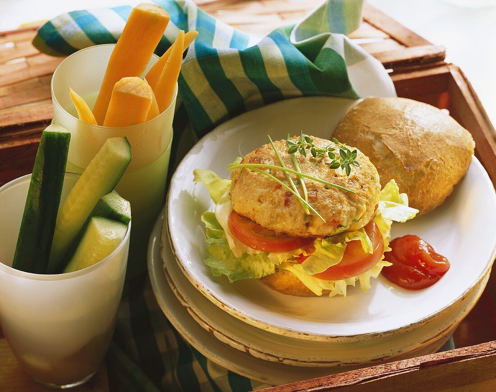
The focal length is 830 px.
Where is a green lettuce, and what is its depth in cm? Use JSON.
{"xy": [315, 262], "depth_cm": 51.5}
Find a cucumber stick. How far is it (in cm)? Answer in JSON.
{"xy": [43, 201], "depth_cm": 47.0}
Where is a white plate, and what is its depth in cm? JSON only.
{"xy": [227, 352], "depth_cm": 53.5}
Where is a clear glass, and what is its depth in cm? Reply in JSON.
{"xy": [94, 137], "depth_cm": 50.7}
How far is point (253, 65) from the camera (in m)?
0.61
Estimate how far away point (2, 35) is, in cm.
68.1
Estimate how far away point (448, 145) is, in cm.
59.8
